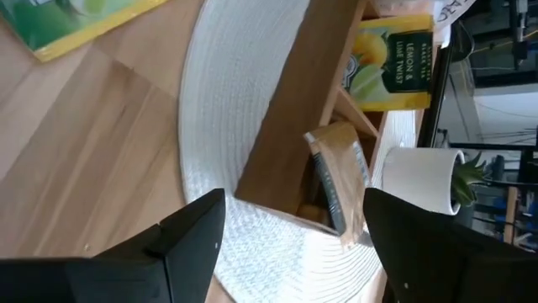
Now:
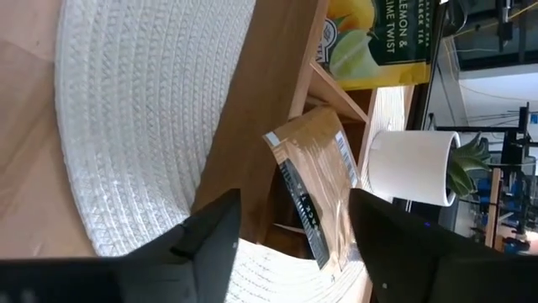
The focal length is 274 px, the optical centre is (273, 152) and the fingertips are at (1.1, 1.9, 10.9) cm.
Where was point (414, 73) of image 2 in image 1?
[417, 100]
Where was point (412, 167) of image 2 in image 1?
[420, 179]
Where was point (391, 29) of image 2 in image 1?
[400, 65]
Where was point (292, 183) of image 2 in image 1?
[322, 170]
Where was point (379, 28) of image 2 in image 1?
[390, 64]
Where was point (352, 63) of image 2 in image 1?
[368, 90]
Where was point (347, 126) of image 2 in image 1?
[362, 140]
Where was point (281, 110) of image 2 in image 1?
[312, 120]
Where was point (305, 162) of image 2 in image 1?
[331, 157]
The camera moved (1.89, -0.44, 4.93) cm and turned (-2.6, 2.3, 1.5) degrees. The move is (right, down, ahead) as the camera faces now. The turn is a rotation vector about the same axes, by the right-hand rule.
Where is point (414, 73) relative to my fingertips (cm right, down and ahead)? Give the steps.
Match in image 1: (417, 100)
Lens distortion: small, but the shift is too small to rely on once the turn is undone
Estimated depth ≈ 15.5 cm
Right of the camera = (x − centre x) × depth / focal length = (414 − 273) × 15.5 / 274 = 8.0 cm
Down from the camera = (y − centre y) × depth / focal length = (73 − 152) × 15.5 / 274 = -4.5 cm
Offset = (right, down, depth) − fingertips = (8.0, -4.5, 15.5) − (1.1, 1.9, 10.9) = (6.9, -6.4, 4.6) cm
Is that point where the fingertips would close? no
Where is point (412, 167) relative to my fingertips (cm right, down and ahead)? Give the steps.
Match in image 1: (420, 179)
Lens distortion: small
Without the rotation = (420, 179) rotated by (2.6, -2.3, -1.5) degrees = (406, 162)
Disparity in x = 406 − 412 = -6 px, too small to triangulate
Estimated depth ≈ 26.1 cm
Right of the camera ≈ 13.4 cm
Down from the camera ≈ 1.5 cm
Offset = (right, down, depth) − fingertips = (13.4, 1.5, 26.1) − (1.1, 1.9, 10.9) = (12.3, -0.4, 15.2) cm
Is that point where the fingertips would close? no
